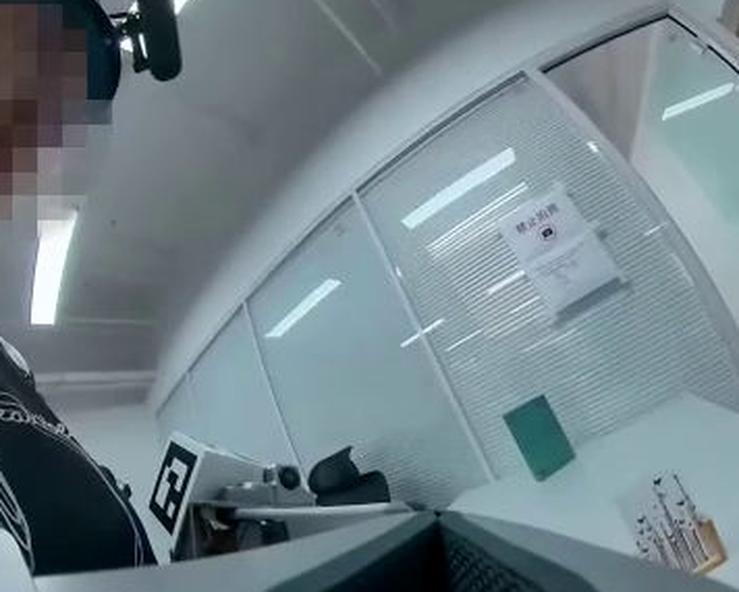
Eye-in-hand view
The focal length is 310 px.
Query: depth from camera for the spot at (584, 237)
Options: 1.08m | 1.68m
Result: 1.08m
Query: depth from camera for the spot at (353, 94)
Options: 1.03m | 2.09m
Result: 2.09m
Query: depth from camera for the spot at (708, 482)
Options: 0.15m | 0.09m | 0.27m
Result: 0.27m
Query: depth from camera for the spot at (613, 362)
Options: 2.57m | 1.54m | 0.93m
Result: 0.93m
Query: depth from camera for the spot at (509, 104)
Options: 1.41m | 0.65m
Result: 1.41m
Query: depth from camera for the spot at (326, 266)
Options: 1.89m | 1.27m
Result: 1.89m
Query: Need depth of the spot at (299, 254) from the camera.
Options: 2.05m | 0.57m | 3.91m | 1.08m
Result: 2.05m
